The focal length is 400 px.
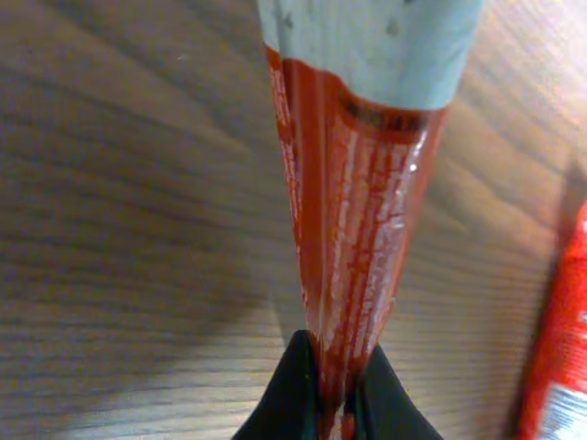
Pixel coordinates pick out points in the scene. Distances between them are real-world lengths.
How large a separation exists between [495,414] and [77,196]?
0.686ft

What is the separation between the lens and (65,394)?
9.1 centimetres

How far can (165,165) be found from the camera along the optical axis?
98 mm

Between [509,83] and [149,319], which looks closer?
[149,319]

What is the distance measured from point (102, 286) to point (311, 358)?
0.164 ft

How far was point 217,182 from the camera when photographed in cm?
10.5

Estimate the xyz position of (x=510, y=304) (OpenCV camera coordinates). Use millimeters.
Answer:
(109, 43, 190)

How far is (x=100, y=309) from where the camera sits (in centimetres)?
9.3

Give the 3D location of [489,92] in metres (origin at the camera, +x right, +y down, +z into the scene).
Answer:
(0.085, -0.055, 0.164)

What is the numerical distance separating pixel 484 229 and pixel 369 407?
0.447 ft

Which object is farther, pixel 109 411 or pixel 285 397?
pixel 109 411

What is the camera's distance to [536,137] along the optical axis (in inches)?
7.42

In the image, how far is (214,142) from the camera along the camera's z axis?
103 mm

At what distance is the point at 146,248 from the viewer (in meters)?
0.097

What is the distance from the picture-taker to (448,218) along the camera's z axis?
0.157 m

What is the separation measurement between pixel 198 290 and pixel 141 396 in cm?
2.8

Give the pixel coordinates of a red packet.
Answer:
(354, 220)

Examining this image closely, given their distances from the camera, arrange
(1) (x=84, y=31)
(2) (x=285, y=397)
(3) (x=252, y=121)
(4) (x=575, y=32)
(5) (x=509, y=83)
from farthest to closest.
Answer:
(4) (x=575, y=32)
(5) (x=509, y=83)
(3) (x=252, y=121)
(1) (x=84, y=31)
(2) (x=285, y=397)
